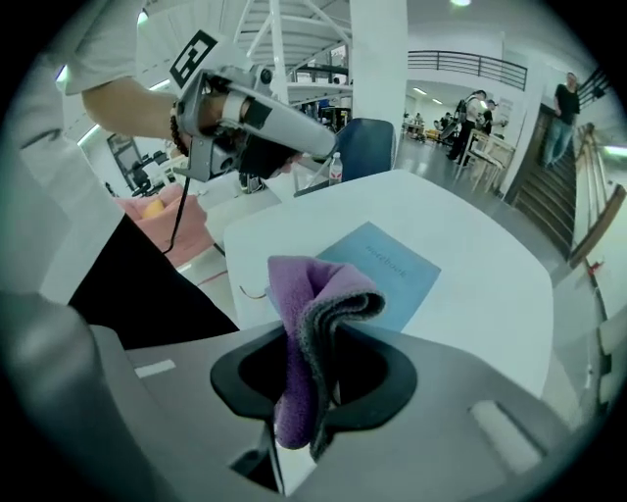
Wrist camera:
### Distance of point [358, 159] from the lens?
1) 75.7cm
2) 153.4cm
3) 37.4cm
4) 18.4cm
1

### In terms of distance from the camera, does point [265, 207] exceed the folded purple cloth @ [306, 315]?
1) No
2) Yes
2

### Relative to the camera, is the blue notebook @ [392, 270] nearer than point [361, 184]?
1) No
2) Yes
2

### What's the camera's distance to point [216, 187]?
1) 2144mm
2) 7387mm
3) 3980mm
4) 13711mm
1

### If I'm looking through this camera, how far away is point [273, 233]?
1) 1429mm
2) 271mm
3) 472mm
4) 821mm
2

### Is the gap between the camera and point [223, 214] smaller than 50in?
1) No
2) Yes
1

